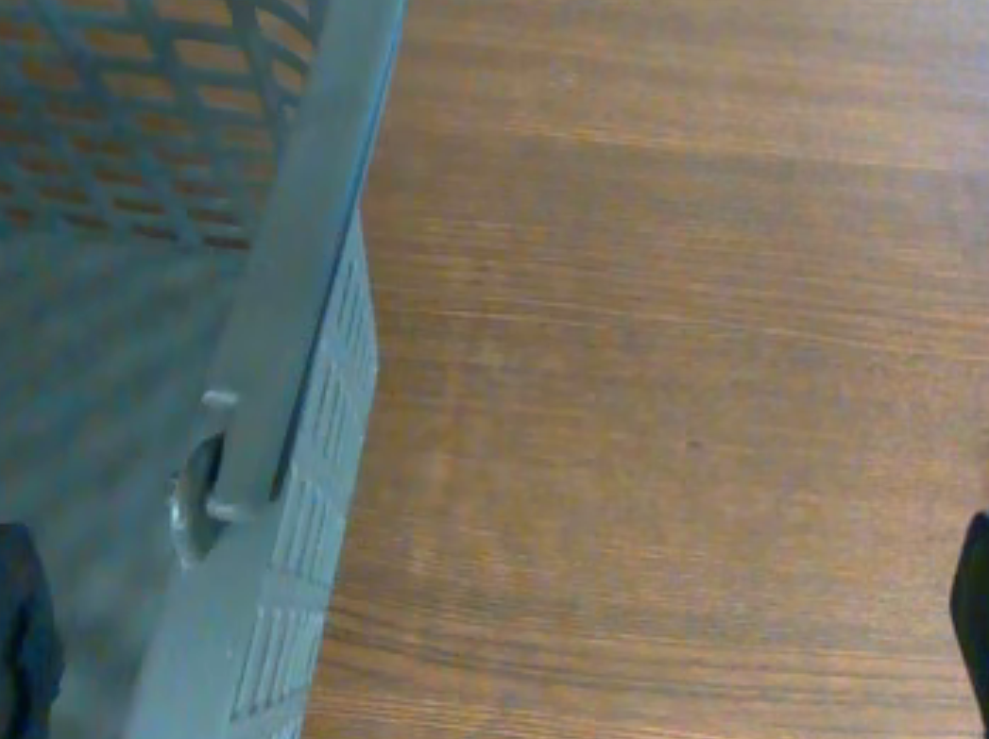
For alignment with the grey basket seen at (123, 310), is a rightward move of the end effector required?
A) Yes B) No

B

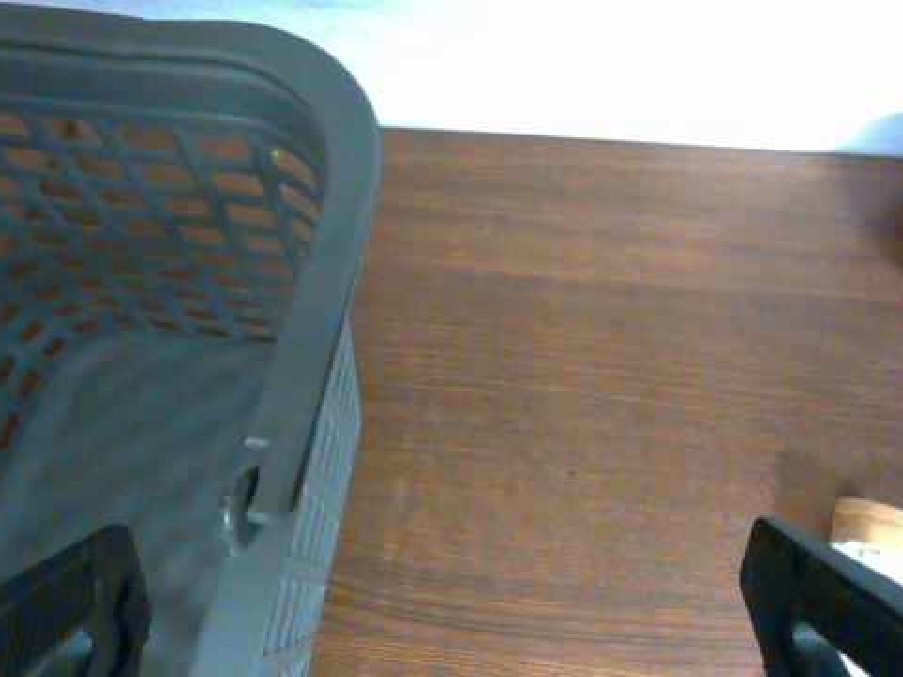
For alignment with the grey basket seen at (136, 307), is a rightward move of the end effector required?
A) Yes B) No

B

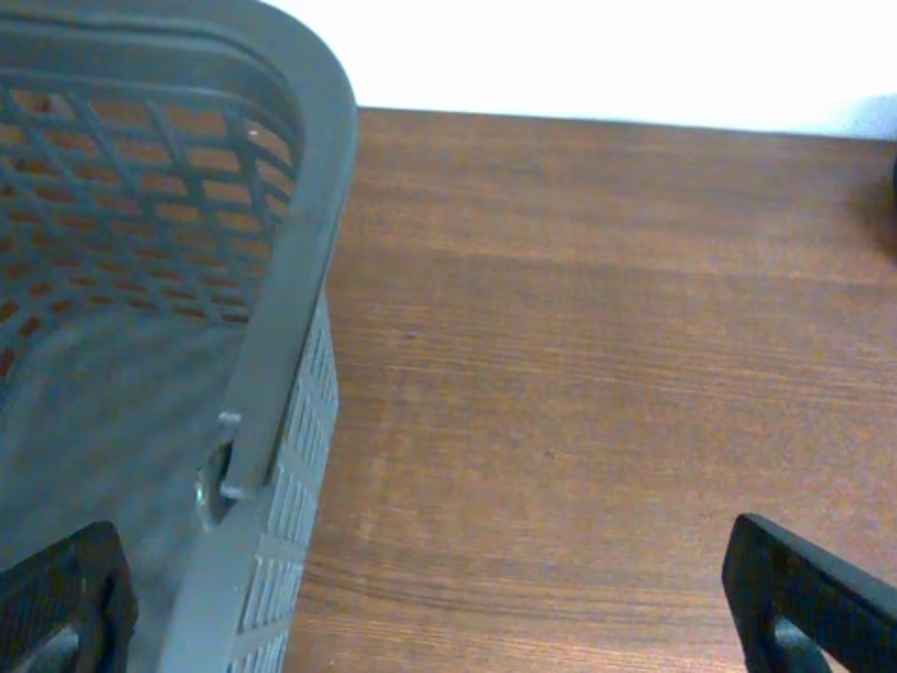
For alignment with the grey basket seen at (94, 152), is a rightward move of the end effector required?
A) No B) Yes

A

